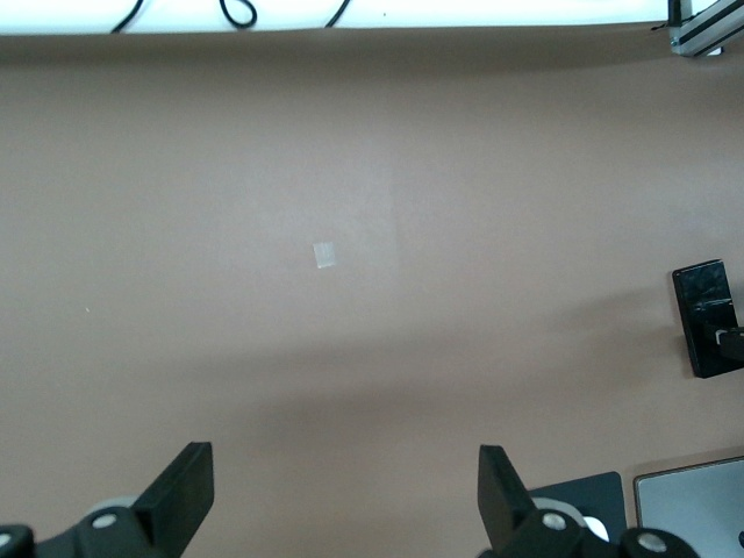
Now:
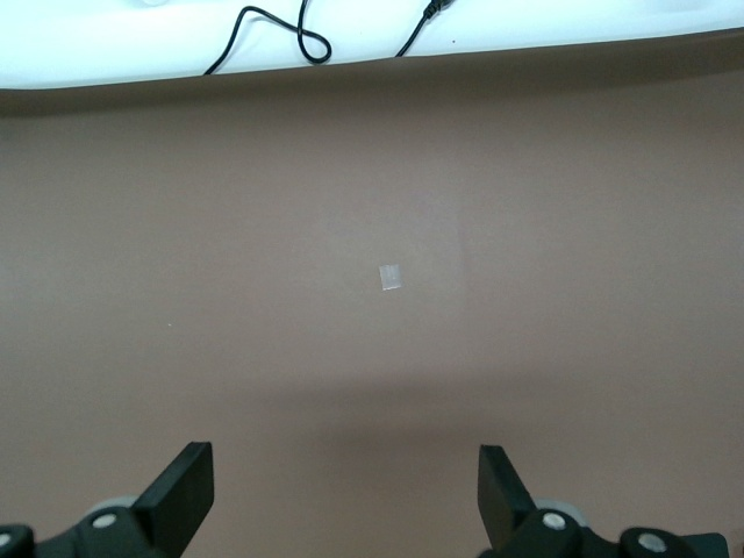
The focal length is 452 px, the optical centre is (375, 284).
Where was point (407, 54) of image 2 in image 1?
[337, 24]
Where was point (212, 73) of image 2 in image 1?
[121, 32]
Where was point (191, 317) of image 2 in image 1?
[112, 301]
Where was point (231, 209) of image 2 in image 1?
[153, 185]
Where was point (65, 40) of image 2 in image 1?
out of view
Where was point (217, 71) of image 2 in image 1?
[127, 29]
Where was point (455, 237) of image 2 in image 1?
[388, 215]
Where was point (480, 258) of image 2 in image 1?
[413, 235]
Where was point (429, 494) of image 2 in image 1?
[367, 463]
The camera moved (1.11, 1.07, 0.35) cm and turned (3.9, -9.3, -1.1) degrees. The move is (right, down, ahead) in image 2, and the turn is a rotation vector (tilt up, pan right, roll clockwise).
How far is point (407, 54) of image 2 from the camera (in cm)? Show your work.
In image 1: (337, 24)
Lens distortion: small
With the camera's turn undone = (337, 24) rotated by (-3.9, 9.3, 1.1) degrees = (415, 63)
Shift in y = 63 - 54 = 9 px, too small to triangulate
Estimated depth: about 57.4 cm
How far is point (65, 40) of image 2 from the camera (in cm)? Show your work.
In image 1: out of view, so can't triangulate
Estimated depth: about 60.1 cm
